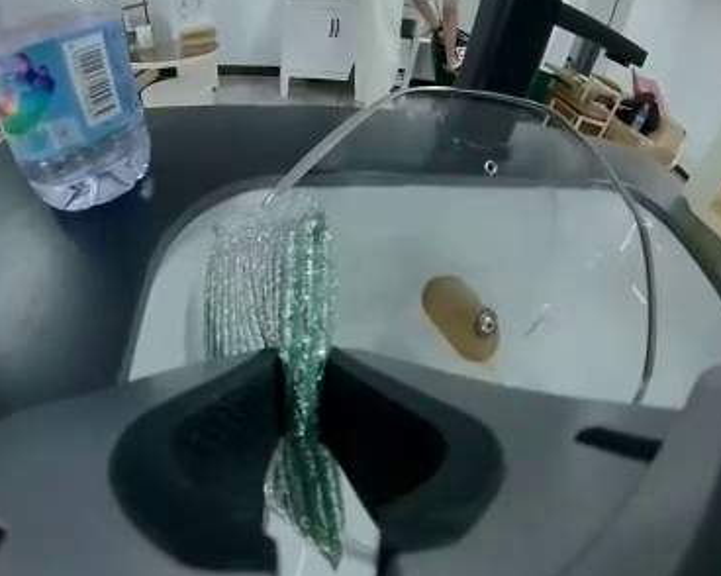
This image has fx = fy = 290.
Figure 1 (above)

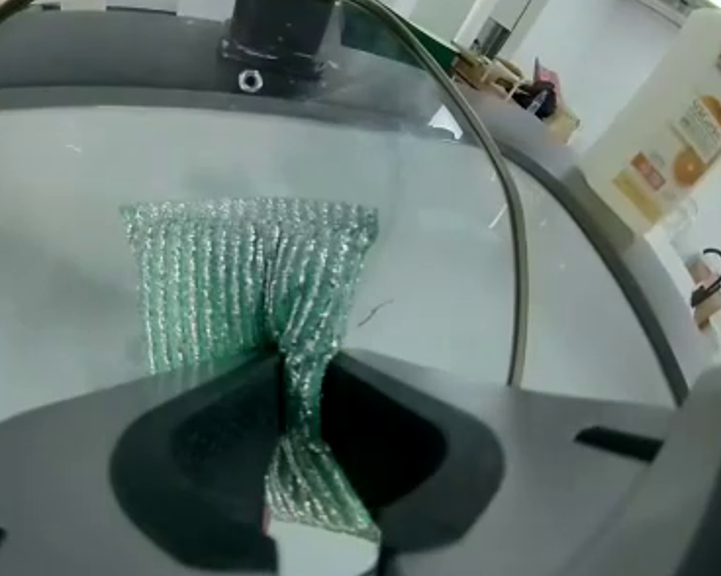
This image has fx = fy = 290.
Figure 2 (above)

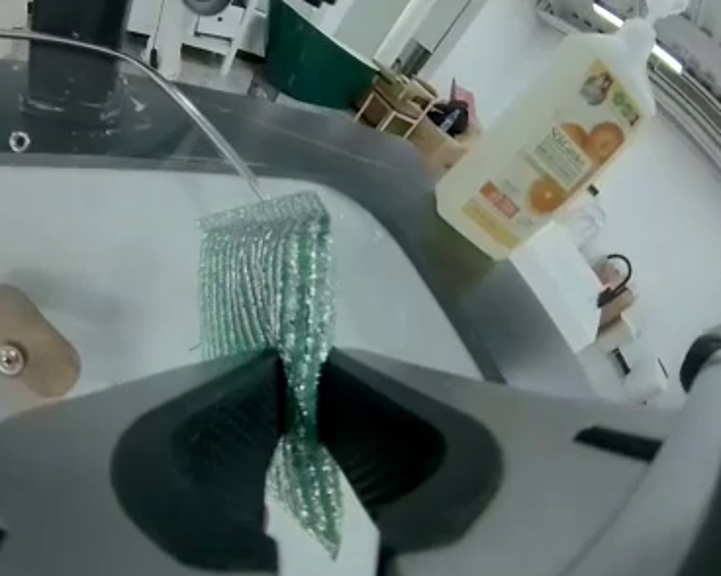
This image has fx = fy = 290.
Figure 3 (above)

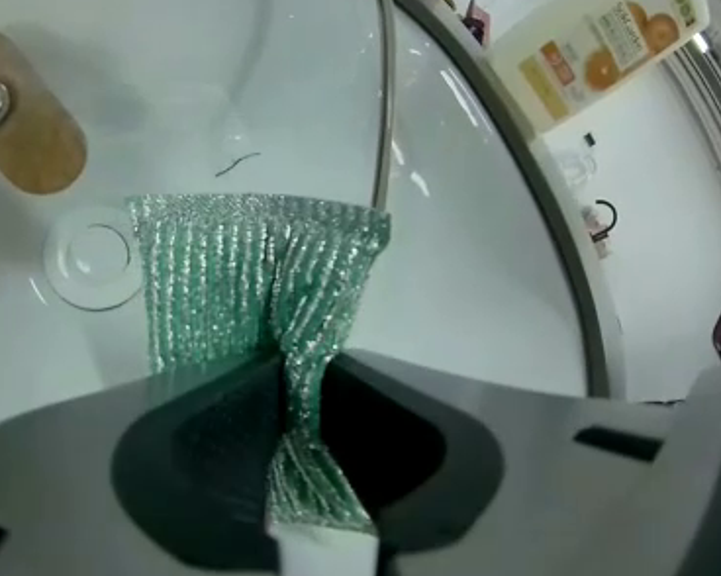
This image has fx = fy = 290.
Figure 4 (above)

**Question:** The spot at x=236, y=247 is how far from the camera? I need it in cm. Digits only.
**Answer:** 8.9

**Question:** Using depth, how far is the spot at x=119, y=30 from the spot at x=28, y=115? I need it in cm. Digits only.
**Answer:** 6.7

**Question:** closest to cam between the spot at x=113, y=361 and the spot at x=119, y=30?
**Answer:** spot at x=119, y=30

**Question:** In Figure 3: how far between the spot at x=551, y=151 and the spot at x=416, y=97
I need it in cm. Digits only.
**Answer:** 265.7

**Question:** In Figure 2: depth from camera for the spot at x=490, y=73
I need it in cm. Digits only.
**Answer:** 203.1

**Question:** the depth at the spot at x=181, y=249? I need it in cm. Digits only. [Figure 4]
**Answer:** 8.4

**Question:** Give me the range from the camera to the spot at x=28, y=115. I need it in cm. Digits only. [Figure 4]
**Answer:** 4.3

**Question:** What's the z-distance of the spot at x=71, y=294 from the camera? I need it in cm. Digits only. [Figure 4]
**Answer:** 11.0

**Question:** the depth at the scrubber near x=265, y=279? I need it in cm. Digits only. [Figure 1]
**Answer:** 9.6

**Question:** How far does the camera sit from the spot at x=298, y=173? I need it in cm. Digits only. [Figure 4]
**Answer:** 20.3

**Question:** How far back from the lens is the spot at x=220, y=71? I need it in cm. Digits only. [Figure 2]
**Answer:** 9.1

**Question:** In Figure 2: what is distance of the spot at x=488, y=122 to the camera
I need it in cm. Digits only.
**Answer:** 22.7

